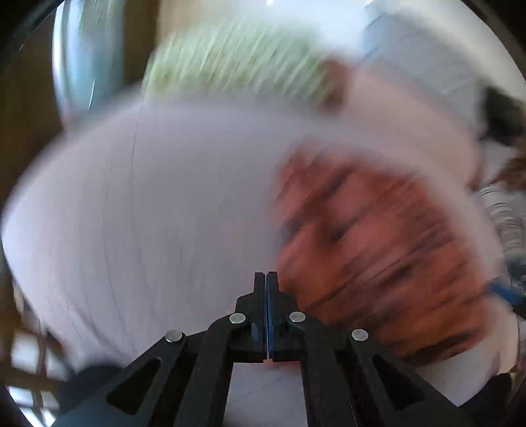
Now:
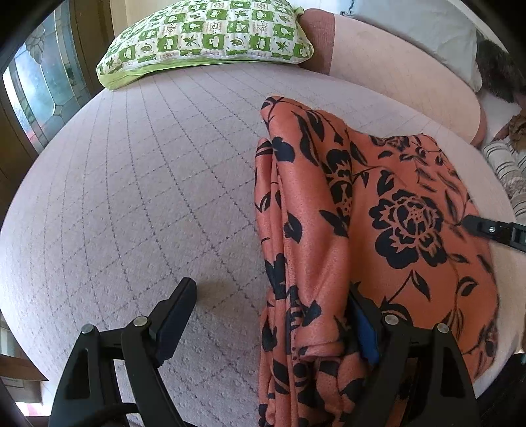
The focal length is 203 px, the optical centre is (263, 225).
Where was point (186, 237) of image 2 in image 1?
[202, 192]
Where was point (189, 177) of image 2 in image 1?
[208, 164]
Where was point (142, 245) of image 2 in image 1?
[172, 193]
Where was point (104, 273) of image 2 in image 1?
[141, 204]
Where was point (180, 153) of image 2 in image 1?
[205, 151]
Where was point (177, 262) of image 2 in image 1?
[193, 203]
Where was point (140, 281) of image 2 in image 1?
[166, 210]
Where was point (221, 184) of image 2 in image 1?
[228, 171]
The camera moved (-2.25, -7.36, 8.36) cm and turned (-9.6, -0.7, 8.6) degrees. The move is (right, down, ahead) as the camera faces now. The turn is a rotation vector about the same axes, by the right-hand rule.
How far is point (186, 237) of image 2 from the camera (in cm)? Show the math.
Match in image 1: (202, 192)
Lens distortion: small
Without the rotation = (202, 192) rotated by (9.6, 0.7, -8.6) degrees = (195, 166)
Parallax in y = 166 - 237 = -71 px
Pixels from centre = 166 - 225 = -59 px
Depth = (focal length * move down - pixels from centre * move ahead) / parallax = (203 * (-7.36) - (-59) * 8.36) / (-71) = (-1494.08 - (-493.24)) / (-71) = -1000.84 / (-71) = 14.1 cm
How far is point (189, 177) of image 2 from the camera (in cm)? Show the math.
Match in image 1: (208, 164)
Lens distortion: too large to triangulate
Estimated depth: about 16.5 cm
